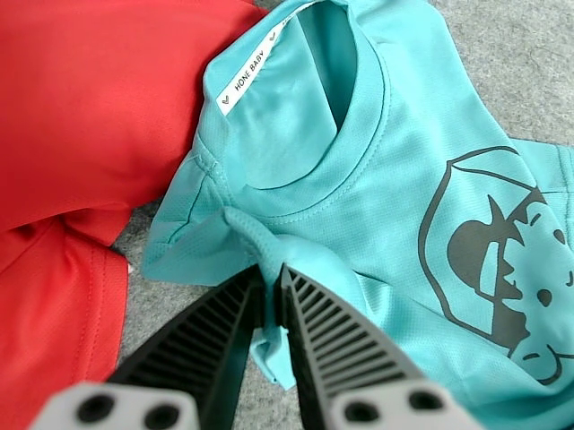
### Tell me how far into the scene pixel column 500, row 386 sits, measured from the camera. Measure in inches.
Around 8 inches

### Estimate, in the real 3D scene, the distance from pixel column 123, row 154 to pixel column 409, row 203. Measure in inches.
Around 6 inches

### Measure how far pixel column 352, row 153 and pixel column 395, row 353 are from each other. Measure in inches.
Around 6 inches

